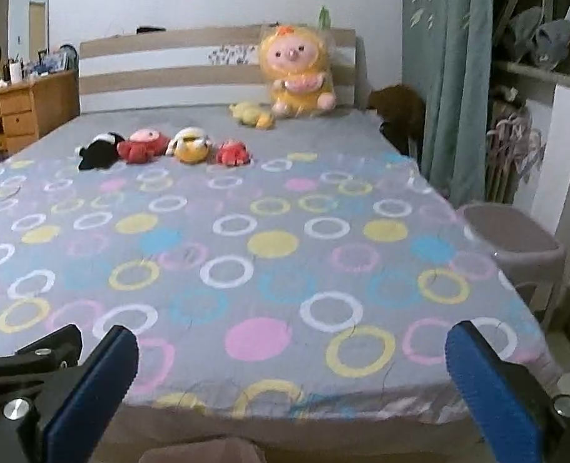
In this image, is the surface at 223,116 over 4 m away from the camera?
no
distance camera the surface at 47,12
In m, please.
approximately 2.01 m
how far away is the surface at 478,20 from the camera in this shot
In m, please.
approximately 1.11 m
